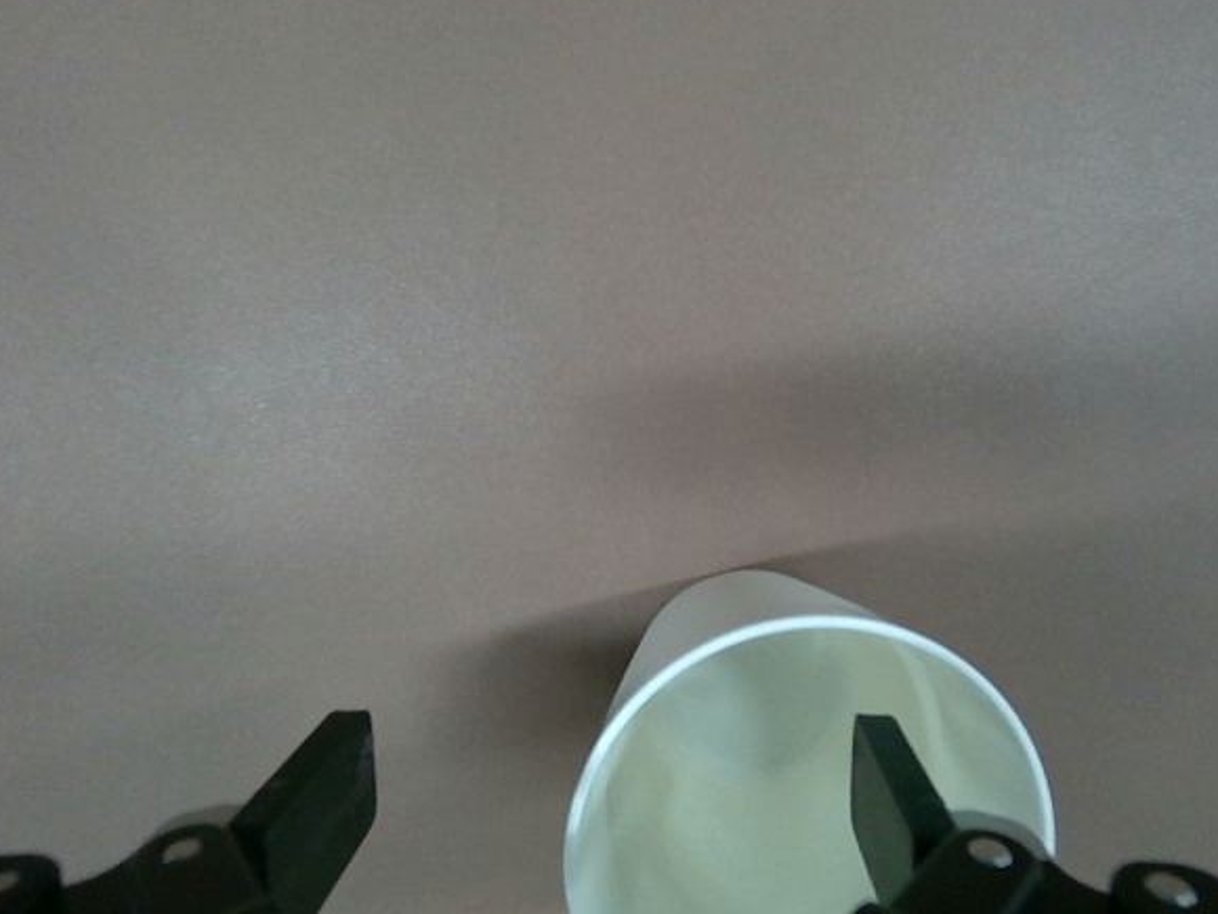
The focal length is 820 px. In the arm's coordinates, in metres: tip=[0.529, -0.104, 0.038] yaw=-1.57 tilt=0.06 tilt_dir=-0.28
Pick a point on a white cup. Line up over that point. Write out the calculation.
White cup: at (719, 822)
Going straight down, the gripper lands at: (612, 760)
Offset right in the picture ≈ 0.023 m
Offset up in the picture ≈ -0.025 m
Picture right, in the arm's axes = (cos(yaw), sin(yaw)) = (cos(-1.57), sin(-1.57)) = (0.001, -1.000)
Picture up, in the arm's axes = (-sin(yaw), cos(yaw)) = (1.000, 0.001)
Move = offset right × picture right + offset up × picture up = 0.023 × (0.001, -1.000) + (-0.025) × (1.000, 0.001) = (-0.025, -0.023) m
Target = tip + move = (0.529, -0.104) + (-0.025, -0.023) = (0.504, -0.127) m
Length of the move = √((-0.025)² + (-0.023)²) = 0.034 m
Lined up before moving (within 0.02 m)? 0.034 ≥ 0.02, so no
